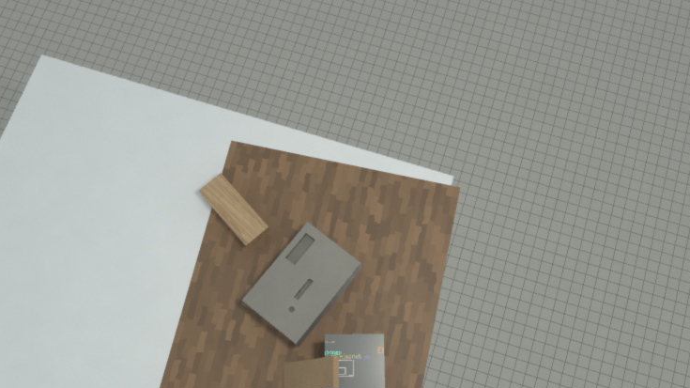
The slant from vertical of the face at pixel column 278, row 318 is 90°.
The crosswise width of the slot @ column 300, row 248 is 0.7 inches.
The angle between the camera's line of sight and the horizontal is 72°.
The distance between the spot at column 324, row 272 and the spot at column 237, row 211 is 6.8 inches.
